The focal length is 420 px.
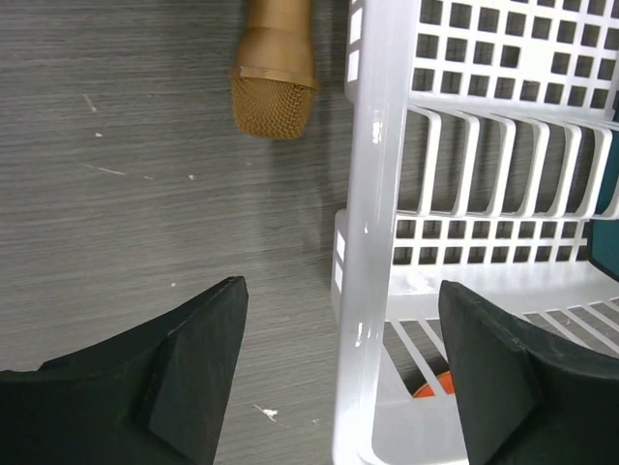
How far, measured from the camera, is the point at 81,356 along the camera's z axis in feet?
0.265

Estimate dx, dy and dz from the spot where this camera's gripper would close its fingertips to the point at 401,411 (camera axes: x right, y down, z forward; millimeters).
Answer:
(36, 71, 56)

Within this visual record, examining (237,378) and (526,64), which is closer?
(526,64)

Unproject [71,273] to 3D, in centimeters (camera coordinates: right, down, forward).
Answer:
(-14.8, 2.6, 27.4)

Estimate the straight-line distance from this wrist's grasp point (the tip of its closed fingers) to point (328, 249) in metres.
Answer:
0.147

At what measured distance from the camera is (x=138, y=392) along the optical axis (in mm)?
77

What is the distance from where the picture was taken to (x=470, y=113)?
26.4 centimetres

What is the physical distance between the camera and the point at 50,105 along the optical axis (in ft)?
0.810

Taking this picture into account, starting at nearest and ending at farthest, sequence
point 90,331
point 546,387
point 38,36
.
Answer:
point 546,387, point 38,36, point 90,331

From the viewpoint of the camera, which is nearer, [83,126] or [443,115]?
[83,126]

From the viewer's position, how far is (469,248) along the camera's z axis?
30.5 cm

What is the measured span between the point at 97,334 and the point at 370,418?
20.6cm

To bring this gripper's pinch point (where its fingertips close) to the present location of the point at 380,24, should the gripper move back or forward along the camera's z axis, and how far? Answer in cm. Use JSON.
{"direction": "back", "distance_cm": 2.6}

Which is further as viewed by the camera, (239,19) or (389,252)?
(239,19)

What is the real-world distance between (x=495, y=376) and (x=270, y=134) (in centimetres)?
17.6

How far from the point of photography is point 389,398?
0.213 meters

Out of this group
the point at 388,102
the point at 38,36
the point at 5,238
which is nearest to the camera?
the point at 388,102

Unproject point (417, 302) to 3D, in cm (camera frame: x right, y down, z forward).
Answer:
(8.0, 5.2, 30.1)

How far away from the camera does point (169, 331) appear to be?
95 millimetres

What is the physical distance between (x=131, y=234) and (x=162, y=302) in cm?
5.0

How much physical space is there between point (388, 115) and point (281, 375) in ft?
0.798

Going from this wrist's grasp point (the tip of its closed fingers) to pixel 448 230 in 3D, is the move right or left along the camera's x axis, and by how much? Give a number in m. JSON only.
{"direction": "right", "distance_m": 0.090}

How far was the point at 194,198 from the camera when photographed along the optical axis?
0.273 m

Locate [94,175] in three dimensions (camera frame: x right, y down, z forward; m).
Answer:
(-0.127, -0.034, 0.260)

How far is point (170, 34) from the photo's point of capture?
0.805ft
